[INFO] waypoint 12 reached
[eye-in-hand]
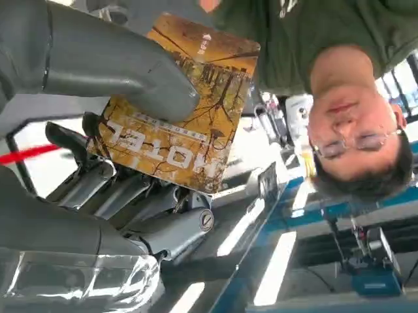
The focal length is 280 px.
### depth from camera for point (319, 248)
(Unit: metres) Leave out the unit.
3.08

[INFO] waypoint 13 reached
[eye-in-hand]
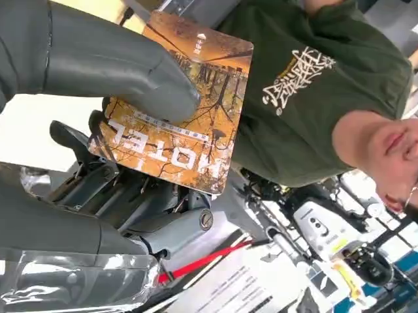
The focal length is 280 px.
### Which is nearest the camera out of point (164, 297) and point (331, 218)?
point (164, 297)

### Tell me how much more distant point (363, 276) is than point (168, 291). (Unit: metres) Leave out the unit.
0.44

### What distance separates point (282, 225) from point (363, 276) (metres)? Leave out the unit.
0.54

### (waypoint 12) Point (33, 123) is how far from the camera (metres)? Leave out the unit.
3.13

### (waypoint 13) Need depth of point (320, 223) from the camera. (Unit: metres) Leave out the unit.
1.73

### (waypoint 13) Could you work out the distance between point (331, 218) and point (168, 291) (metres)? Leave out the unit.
1.04

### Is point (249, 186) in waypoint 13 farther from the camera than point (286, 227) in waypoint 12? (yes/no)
no

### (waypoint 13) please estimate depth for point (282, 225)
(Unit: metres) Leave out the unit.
1.98

